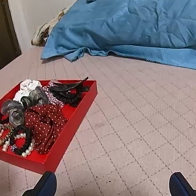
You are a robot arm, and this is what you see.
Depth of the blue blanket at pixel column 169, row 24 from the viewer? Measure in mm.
489
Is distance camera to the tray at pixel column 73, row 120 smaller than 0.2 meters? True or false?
False
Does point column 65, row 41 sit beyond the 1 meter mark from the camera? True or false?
False
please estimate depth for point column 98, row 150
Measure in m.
0.246
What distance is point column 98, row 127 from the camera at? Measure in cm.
29.1
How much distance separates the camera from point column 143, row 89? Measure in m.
0.380
